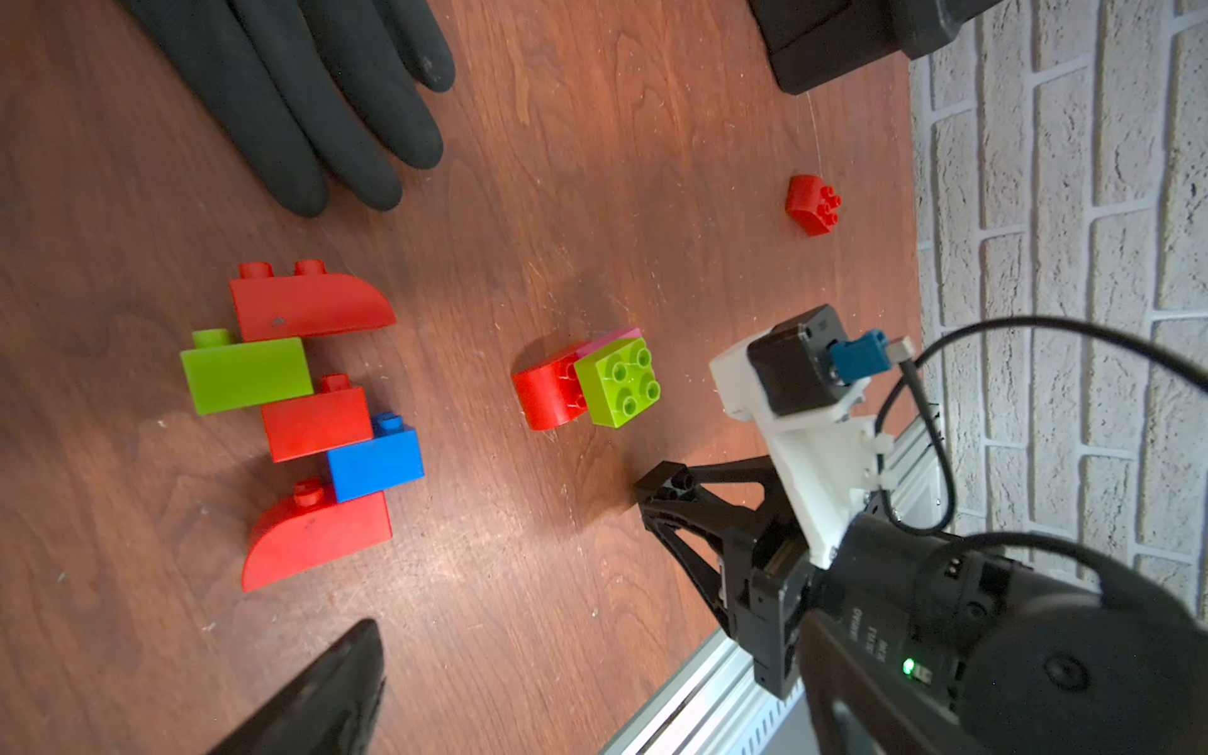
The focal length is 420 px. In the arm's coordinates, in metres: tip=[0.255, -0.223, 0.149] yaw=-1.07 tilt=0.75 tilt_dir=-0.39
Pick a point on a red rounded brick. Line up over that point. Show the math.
Red rounded brick: pixel (550, 395)
Going straight down, the gripper lands at: (428, 490)
Gap right in the picture: about 0.058 m
Gap up in the picture: about 0.043 m
Picture right, in the arm's axes = (cos(yaw), sin(yaw)) = (cos(-1.07), sin(-1.07)) = (0.480, -0.877)
Picture up, in the arm's axes = (-sin(yaw), cos(yaw)) = (0.877, 0.480)
Move = gap right * picture right + gap up * picture up = 0.058 * (0.480, -0.877) + 0.043 * (0.877, 0.480) = (0.066, -0.030) m
New position = tip + move = (0.255, -0.223) + (0.066, -0.030) = (0.321, -0.253) m
Distance to move = sqrt(0.066^2 + (-0.030)^2) = 0.072 m
Lined up before moving (within 0.02 m)? 0.072 >= 0.02, so no
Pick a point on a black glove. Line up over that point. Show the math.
Black glove: pixel (292, 97)
Going straight down, the gripper lands at: (428, 490)
Gap right in the picture: about -0.051 m
Gap up in the picture: about 0.146 m
Picture right, in the arm's axes = (cos(yaw), sin(yaw)) = (cos(-1.07), sin(-1.07)) = (0.480, -0.877)
Picture up, in the arm's axes = (-sin(yaw), cos(yaw)) = (0.877, 0.480)
Move = gap right * picture right + gap up * picture up = -0.051 * (0.480, -0.877) + 0.146 * (0.877, 0.480) = (0.104, 0.115) m
New position = tip + move = (0.255, -0.223) + (0.104, 0.115) = (0.359, -0.108) m
Distance to move = sqrt(0.104^2 + 0.115^2) = 0.155 m
Lined up before moving (within 0.02 m)? 0.155 >= 0.02, so no
